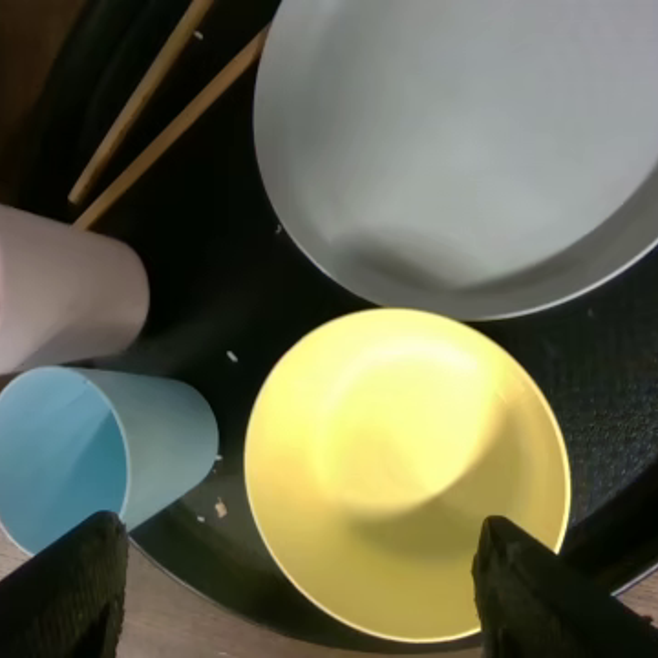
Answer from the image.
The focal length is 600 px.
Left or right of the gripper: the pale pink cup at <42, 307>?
With respect to the fingers, the pale pink cup at <42, 307> is located on the left.

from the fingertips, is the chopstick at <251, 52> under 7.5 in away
No

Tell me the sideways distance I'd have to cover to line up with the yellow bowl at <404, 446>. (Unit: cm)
Lining my fingers up with the yellow bowl at <404, 446> takes a sideways move of 4.6 cm right.

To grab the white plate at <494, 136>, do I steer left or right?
For alignment with the white plate at <494, 136>, the direction of travel is right.

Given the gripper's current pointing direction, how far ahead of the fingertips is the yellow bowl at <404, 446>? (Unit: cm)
The axial distance from the jaws to the yellow bowl at <404, 446> is 14.1 cm.

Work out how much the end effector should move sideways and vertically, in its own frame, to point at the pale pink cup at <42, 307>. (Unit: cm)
The in-plane displacement from the gripper axis to the pale pink cup at <42, 307> amounts to 10.5 cm left and 2.2 cm down.

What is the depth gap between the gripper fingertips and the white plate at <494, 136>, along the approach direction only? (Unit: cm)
Looking down the gripper's axis, the fingertips are behind the white plate at <494, 136> by 18.7 cm.

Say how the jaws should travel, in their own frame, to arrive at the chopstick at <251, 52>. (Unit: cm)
The hand-frame displacement from the fingertips to the chopstick at <251, 52> is 2.4 cm left, 7.4 cm up and 24.8 cm forward.

